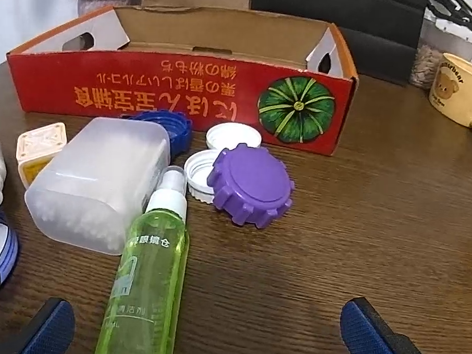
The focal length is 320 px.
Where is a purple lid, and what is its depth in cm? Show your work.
Pixel: (252, 186)
Edges: (217, 157), (283, 213)
Apparent size = √((283 - 217)² + (213 - 157)²) = 87 px
Real size ≈ 5.0 cm
Depth = focal length · real size / apparent size = 320 · 5.0 / 87 = 18.4 cm
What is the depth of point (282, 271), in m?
0.169
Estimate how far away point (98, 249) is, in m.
0.173
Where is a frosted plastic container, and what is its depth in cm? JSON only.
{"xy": [89, 193], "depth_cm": 15.2}
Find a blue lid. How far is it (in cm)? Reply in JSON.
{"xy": [179, 127], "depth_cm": 23.6}
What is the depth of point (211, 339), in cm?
14.2
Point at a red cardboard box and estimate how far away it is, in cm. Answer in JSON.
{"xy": [284, 75], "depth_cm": 20.8}
